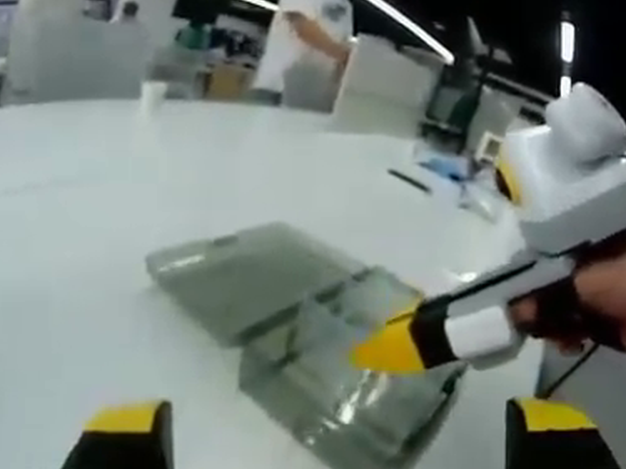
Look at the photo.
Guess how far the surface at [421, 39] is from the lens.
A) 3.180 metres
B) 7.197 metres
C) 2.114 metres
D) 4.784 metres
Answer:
D) 4.784 metres
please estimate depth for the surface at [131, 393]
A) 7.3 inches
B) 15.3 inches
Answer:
A) 7.3 inches
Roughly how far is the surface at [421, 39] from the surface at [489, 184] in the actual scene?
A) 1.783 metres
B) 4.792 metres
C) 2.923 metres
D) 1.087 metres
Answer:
B) 4.792 metres
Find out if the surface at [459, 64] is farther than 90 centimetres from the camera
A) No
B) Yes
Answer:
B) Yes
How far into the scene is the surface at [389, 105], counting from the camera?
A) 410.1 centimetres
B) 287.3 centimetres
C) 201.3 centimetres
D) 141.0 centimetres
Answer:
D) 141.0 centimetres
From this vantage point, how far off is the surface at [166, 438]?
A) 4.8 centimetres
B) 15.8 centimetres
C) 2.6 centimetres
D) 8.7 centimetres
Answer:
D) 8.7 centimetres
